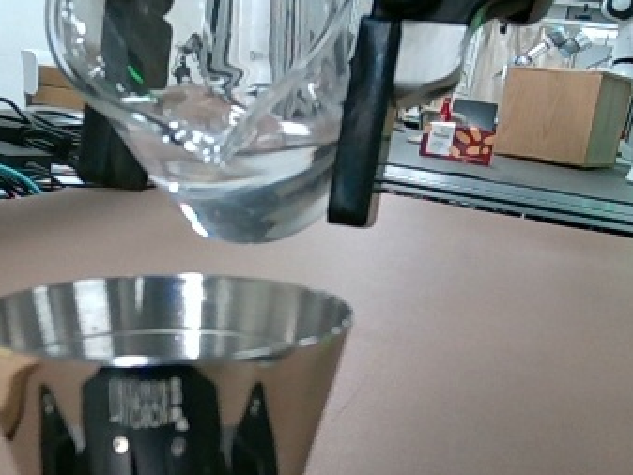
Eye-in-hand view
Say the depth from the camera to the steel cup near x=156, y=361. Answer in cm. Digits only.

7.4

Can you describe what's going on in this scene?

A gripper with black fingers is holding a tilted clear glass vessel with some clear liquid in it above a shiny metal cup. The cup stands on a plain brownish surface. In the background there are cables, a red box with a picture on it and a wooden box.

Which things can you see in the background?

Cables, a red patterned box and a wooden box.

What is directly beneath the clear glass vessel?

A shiny metal cup.

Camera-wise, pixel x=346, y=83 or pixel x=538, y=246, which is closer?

pixel x=346, y=83

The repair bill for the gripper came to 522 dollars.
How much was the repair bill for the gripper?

The repair bill for the gripper was 522 dollars.

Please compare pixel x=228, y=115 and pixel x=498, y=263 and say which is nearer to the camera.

pixel x=228, y=115

